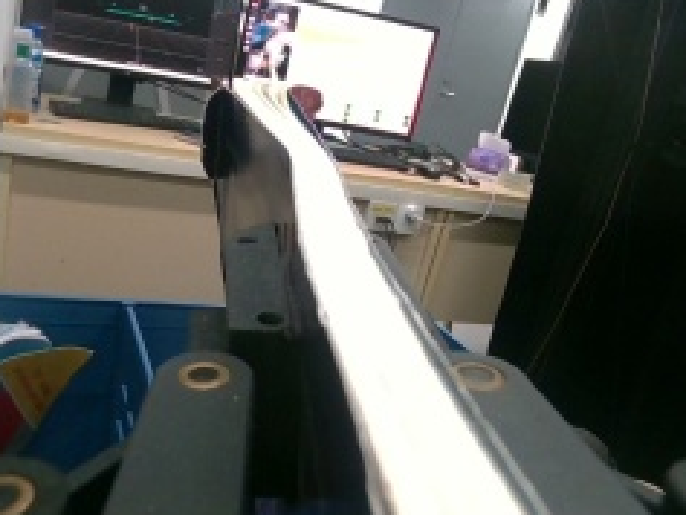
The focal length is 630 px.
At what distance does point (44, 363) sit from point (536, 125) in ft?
7.570

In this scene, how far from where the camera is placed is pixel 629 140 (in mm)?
1545

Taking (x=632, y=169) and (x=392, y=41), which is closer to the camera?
(x=632, y=169)

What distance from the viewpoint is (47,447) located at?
28.1 centimetres

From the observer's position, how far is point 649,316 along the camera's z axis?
5.667 feet

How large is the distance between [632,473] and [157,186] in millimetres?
1414

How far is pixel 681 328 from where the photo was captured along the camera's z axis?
1.664 meters

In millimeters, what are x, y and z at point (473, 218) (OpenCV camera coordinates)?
(359, -113, 1873)

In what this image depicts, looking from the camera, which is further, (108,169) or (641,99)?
(641,99)

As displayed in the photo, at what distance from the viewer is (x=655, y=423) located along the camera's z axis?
171.4 cm

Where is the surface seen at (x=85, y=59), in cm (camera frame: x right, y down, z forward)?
(-71.9, -55.6, 165.0)

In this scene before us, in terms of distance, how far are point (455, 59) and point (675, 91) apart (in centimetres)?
405.1

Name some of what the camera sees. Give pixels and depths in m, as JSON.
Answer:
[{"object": "desk", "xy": [99, 146], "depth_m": 1.347}]

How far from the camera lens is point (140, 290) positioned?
152.0 cm

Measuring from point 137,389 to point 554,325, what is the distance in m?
1.557

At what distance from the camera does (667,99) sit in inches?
60.68

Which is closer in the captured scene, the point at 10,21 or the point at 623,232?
the point at 10,21

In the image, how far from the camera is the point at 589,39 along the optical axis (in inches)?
58.36
